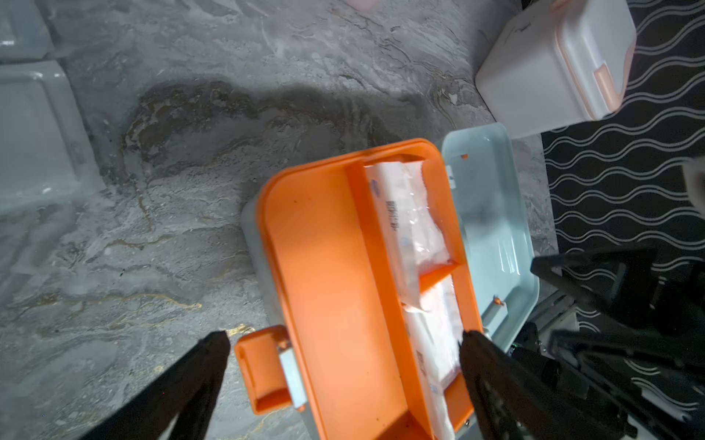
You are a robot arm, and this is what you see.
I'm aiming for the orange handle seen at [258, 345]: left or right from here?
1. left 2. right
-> 1
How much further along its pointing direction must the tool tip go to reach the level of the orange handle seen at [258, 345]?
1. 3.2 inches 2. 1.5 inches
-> 2
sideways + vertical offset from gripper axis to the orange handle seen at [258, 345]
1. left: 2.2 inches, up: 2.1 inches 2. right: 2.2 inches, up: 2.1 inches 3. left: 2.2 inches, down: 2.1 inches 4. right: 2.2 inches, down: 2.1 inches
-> 3
